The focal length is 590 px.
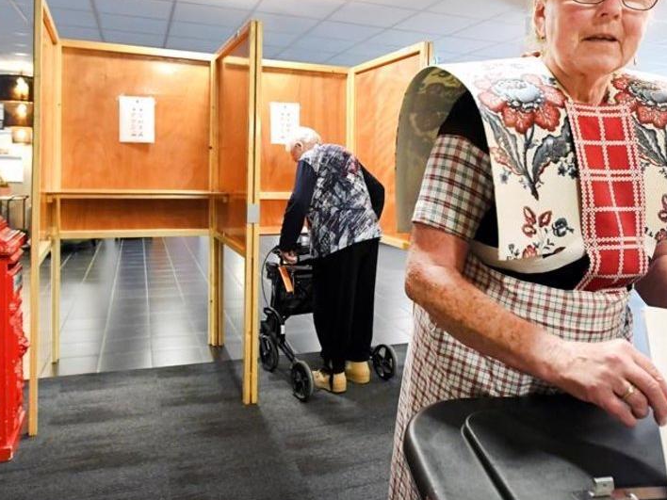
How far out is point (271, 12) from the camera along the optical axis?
18.4 feet

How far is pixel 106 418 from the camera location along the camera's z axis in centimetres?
315

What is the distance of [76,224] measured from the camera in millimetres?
4027

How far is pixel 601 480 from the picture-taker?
0.59m

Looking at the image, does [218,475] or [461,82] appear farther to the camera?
[218,475]

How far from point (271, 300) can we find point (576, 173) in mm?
3234

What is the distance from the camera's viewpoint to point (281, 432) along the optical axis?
3.00m

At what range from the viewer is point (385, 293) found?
644 cm

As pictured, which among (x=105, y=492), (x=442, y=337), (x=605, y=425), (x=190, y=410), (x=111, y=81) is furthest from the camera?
(x=111, y=81)

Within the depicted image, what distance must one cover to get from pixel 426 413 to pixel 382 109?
11.1 ft

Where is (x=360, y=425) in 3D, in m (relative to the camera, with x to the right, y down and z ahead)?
(0.14, 0.90, 3.10)

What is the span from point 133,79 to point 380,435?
278 centimetres

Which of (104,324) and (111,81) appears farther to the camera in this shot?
(104,324)

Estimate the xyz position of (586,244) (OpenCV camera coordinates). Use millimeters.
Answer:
(343, -8, 794)

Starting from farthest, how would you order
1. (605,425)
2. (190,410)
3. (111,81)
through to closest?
(111,81) > (190,410) > (605,425)

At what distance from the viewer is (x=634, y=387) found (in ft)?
2.08

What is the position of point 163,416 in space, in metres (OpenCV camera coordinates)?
(-0.89, 0.87, 3.17)

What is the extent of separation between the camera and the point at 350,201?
338cm

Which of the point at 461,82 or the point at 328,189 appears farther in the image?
the point at 328,189

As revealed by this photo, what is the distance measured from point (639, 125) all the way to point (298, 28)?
5.82 m

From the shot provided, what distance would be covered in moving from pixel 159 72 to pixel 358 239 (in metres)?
1.87

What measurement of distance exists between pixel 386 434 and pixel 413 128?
7.67ft

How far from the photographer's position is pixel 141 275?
752 cm
